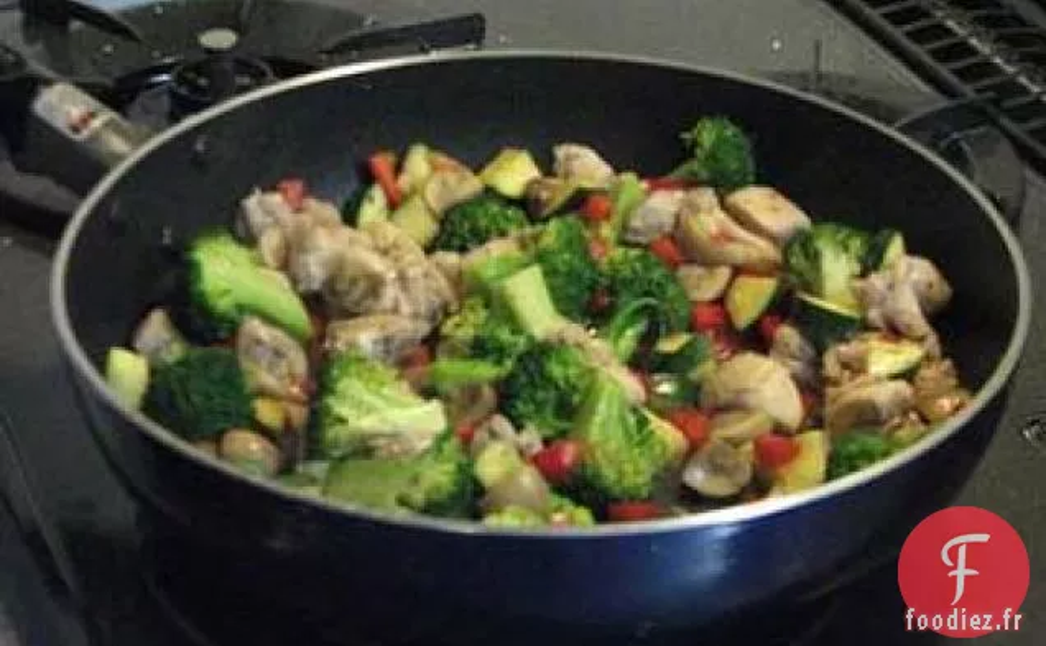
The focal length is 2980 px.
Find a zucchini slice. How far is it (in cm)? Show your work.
Position in the image: (824, 321)
Endpoints: (795, 311), (857, 331)
Size in the image = √((857 − 795)² + (331 − 311)²) = 65 px
Physical size ≈ 2.0 cm
Depth = focal length × physical size ÷ size in the image = 2980 × 2.0 ÷ 65 = 91.7 cm
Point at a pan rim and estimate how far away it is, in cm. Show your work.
Position in the image: (602, 530)
Endpoints: (56, 286), (1023, 346)
Size in the image = √((1023 − 56)² + (346 − 286)²) = 969 px
Physical size ≈ 26.2 cm
Depth = focal length × physical size ÷ size in the image = 2980 × 26.2 ÷ 969 = 80.6 cm
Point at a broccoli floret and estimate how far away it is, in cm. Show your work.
Position in the image: (408, 482)
Endpoints: (324, 484), (471, 480)
Size in the image = √((471 − 324)² + (484 − 480)²) = 147 px
Physical size ≈ 4.0 cm
Depth = focal length × physical size ÷ size in the image = 2980 × 4.0 ÷ 147 = 81.1 cm
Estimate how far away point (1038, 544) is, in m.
0.88
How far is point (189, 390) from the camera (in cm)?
86.2
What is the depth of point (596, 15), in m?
1.19
